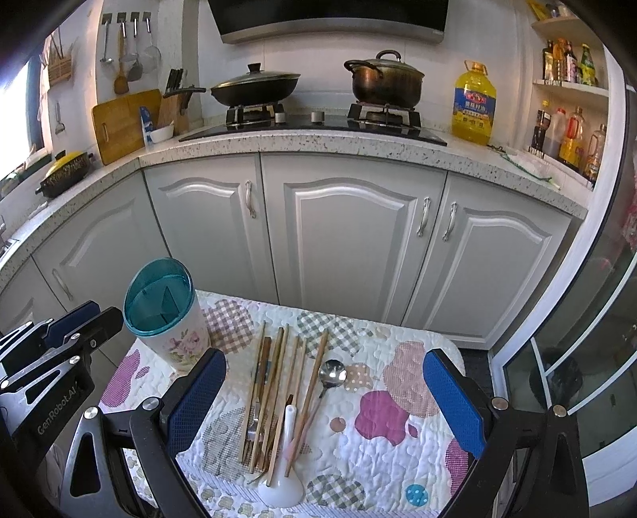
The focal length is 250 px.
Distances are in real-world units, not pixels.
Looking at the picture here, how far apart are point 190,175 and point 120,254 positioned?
1.134ft

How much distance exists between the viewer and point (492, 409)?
61mm

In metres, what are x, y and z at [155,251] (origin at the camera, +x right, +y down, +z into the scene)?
(-0.621, -0.119, 0.765)

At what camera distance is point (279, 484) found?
0.734 feet

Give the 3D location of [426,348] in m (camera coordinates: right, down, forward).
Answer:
(0.177, 0.110, 0.375)

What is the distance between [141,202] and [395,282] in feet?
2.894

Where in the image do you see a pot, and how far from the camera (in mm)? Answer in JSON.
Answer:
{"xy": [384, 80], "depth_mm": 494}

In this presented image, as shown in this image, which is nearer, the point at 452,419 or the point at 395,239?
the point at 452,419

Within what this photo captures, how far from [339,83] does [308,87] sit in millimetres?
135

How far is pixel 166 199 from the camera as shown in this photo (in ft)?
2.179

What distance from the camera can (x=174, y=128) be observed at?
75.9cm

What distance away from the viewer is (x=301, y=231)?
2.181ft

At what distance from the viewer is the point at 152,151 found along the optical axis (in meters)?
0.560

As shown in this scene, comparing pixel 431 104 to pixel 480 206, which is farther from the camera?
pixel 431 104

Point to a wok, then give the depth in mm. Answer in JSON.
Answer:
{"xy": [255, 86], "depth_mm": 568}

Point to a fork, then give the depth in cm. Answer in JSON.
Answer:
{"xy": [255, 414], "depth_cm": 29.6}

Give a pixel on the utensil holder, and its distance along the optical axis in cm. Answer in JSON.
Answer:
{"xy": [165, 315], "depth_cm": 30.3}

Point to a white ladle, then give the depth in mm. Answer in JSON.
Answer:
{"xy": [285, 474], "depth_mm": 228}

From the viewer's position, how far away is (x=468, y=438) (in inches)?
2.43

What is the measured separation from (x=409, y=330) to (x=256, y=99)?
2.641 ft

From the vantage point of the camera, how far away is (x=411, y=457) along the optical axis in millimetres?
247

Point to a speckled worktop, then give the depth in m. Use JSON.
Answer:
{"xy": [319, 142], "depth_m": 0.465}

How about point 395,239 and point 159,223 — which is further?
point 159,223
